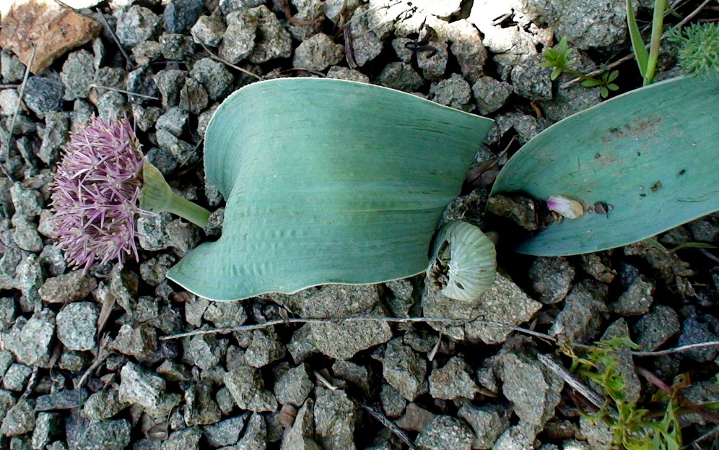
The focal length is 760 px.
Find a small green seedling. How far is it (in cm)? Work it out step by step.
Pixel: (564, 66)
Opposite edges: (544, 51), (616, 89)
Apparent size = sqrt((616 - 544)^2 + (89 - 51)^2) = 81 px
True size: about 3.5 cm
Distance from the camera = focal length * true size / apparent size = 760 * 3.5 / 81 = 32.8 cm
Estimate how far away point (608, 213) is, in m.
0.299
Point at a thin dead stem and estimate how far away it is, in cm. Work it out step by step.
Pixel: (353, 320)
Opposite edges: (162, 337), (552, 337)
Apparent size = 552 - 162 = 390 px
True size: about 16.6 cm
Distance from the camera = focal length * true size / apparent size = 760 * 16.6 / 390 = 32.3 cm
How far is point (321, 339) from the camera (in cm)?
32.7
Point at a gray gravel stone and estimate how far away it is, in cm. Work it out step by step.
Pixel: (482, 310)
Opposite edges: (424, 316), (540, 307)
Apparent size = sqrt((540 - 424)^2 + (316 - 307)^2) = 116 px
True size: about 4.8 cm
Distance from the camera = focal length * true size / apparent size = 760 * 4.8 / 116 = 31.4 cm
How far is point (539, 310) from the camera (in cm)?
32.0
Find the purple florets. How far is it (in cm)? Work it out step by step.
Pixel: (98, 193)
Opposite edges: (86, 270), (107, 123)
Apparent size = sqrt((107 - 86)^2 + (270 - 123)^2) = 148 px
True size: about 6.0 cm
Distance from the camera = focal length * true size / apparent size = 760 * 6.0 / 148 = 30.8 cm
